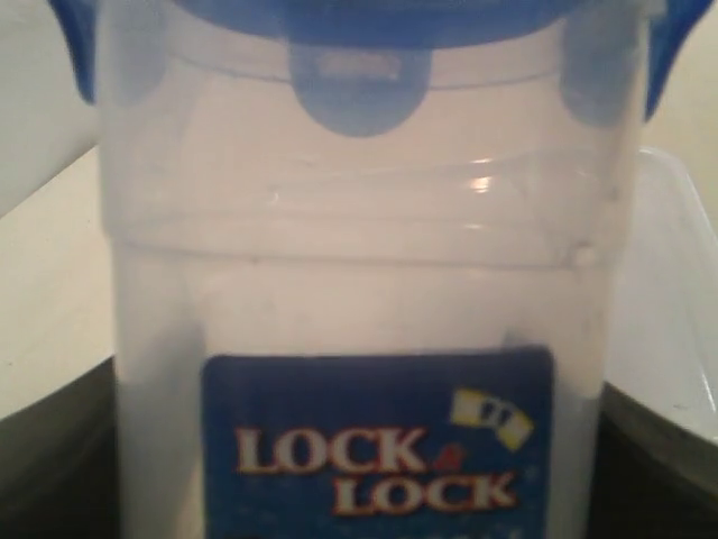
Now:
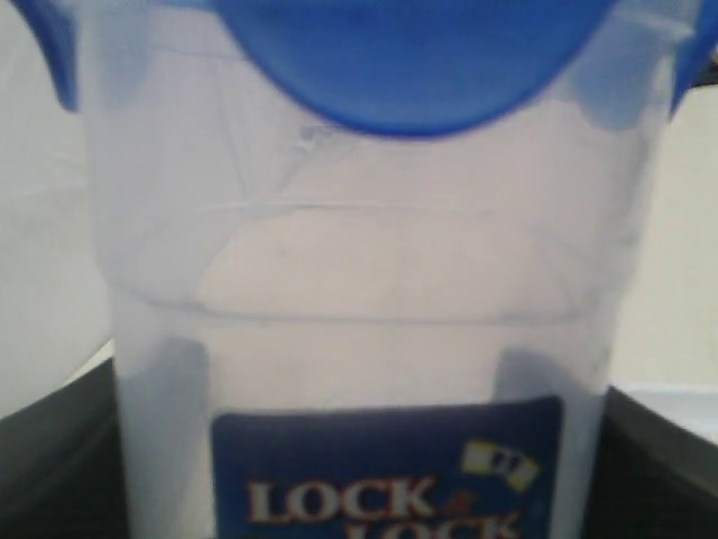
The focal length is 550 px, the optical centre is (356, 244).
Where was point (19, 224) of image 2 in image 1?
out of view
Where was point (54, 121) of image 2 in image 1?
out of view
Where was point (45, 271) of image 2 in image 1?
out of view
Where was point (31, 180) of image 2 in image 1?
out of view
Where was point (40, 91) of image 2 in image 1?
out of view
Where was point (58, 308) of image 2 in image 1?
out of view
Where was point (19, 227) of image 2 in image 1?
out of view
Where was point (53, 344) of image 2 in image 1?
out of view
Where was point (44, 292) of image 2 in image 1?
out of view
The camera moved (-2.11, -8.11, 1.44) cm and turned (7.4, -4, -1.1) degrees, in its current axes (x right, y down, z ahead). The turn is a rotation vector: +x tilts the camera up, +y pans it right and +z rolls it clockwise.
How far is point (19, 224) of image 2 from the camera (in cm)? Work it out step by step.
Same point in image 1: out of view, so can't triangulate
Estimated depth: about 43.7 cm
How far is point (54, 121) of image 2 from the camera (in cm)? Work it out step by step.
Same point in image 1: out of view, so can't triangulate
Estimated depth: about 47.0 cm
